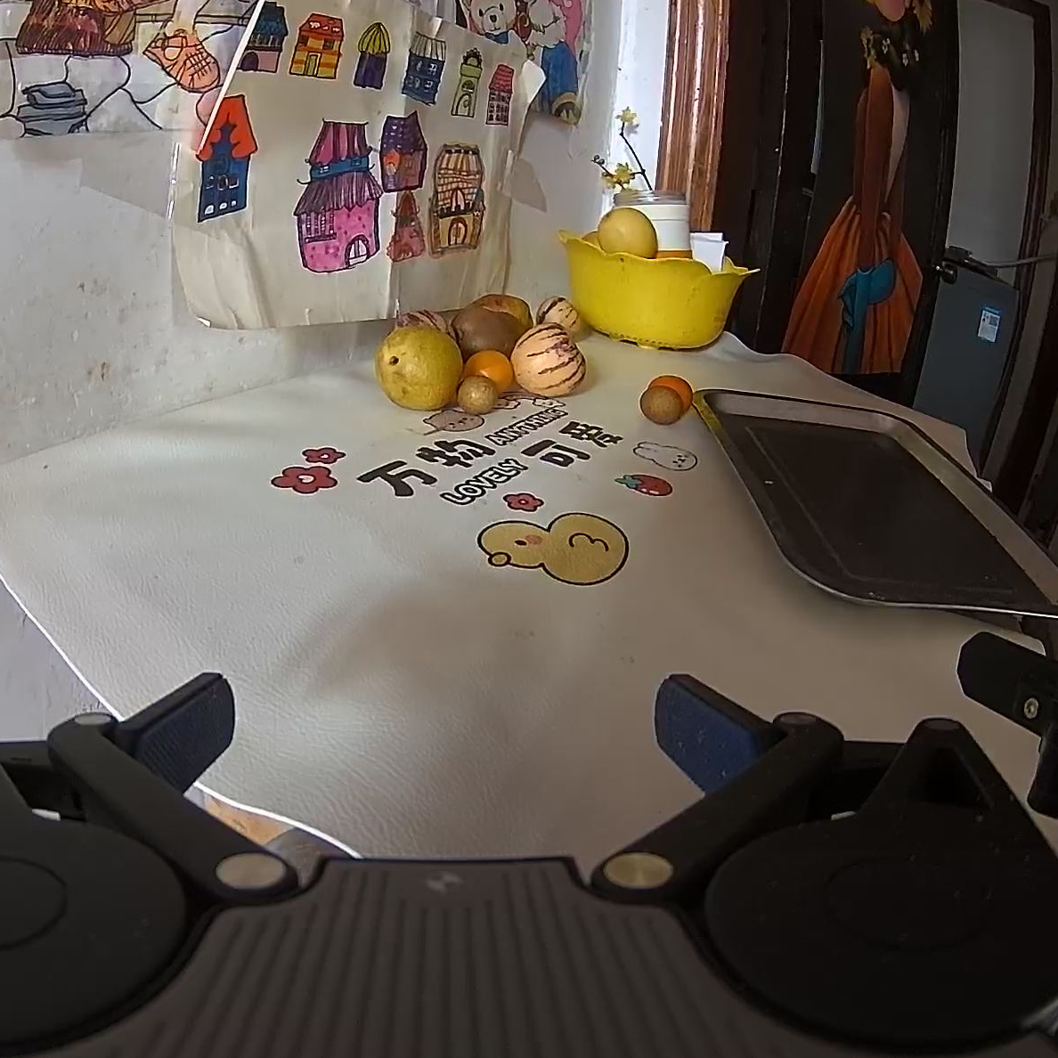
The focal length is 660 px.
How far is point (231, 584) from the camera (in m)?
0.241
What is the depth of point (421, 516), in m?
0.300
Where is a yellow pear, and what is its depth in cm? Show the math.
Pixel: (419, 368)
Edge pixels: (375, 361), (460, 374)
Span in the image = √((460 - 375)² + (374 - 361)²) = 86 px
Real span ≈ 5.4 cm
Depth = focal length × real span / span in the image = 660 × 5.4 / 86 = 41.4 cm
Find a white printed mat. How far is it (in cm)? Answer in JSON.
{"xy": [350, 544], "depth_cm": 27.3}
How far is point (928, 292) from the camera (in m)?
1.201
